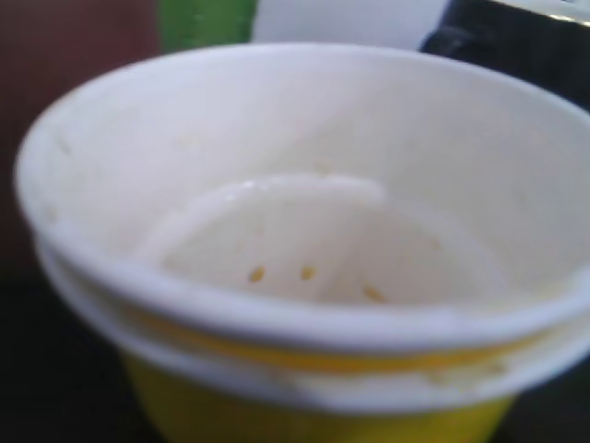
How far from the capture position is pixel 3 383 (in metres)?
0.10

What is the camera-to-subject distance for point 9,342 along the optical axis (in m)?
0.11

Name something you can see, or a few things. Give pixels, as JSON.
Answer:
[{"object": "cup", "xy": [304, 232]}]
